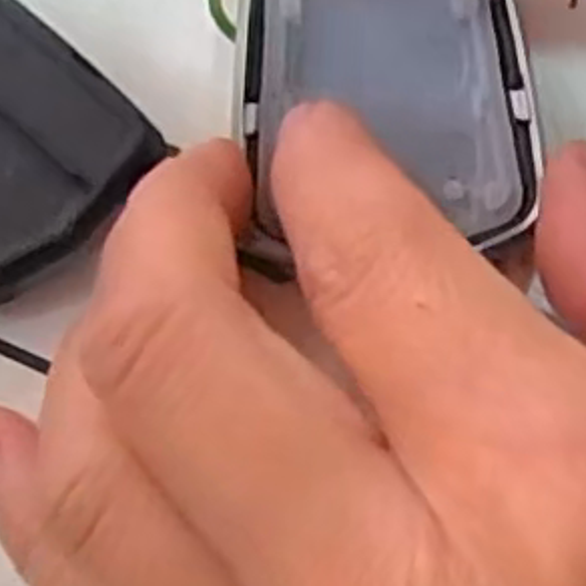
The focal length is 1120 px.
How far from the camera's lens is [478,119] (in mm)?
159

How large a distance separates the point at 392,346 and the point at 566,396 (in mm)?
18

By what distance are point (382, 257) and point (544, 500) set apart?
0.03 meters

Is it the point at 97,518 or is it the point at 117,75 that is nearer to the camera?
the point at 97,518

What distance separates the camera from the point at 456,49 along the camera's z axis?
16.2 cm

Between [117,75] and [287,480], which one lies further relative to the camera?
[117,75]

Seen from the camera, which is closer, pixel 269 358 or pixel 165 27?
pixel 269 358

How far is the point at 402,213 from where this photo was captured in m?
0.12

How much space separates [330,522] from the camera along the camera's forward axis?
103 millimetres

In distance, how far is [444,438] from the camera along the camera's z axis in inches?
4.07

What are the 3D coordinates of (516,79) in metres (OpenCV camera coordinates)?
(0.032, -0.030, 0.157)

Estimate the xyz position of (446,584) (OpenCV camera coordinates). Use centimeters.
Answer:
(1.4, 2.6, 9.9)

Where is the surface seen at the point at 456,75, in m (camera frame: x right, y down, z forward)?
(0.024, -0.031, 0.162)

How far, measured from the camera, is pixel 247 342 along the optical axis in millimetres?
114

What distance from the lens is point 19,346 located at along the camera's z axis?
157 mm

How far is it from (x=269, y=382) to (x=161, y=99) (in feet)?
0.23

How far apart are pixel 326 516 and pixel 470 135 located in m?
0.07

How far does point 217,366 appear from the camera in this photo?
0.11 metres

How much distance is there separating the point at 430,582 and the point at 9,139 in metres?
0.10

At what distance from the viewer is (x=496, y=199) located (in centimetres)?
15.4

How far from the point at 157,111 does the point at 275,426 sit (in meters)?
0.07
